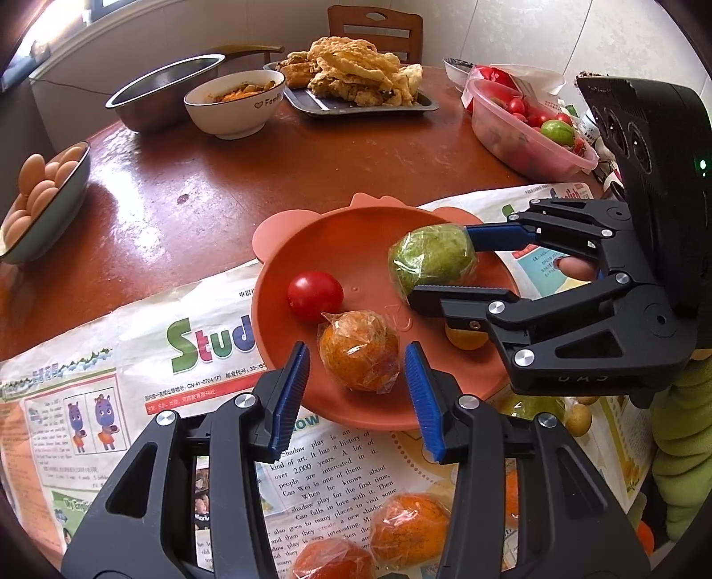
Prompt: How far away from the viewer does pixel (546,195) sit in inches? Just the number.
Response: 9.8

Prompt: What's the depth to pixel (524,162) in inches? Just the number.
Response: 10.3

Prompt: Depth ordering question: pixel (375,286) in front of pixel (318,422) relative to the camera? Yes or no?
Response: no

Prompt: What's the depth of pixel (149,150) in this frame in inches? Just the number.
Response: 9.4

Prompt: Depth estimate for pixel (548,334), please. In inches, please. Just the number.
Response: 3.6

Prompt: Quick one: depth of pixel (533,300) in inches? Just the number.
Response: 3.7

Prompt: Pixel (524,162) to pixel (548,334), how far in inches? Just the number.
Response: 10.7

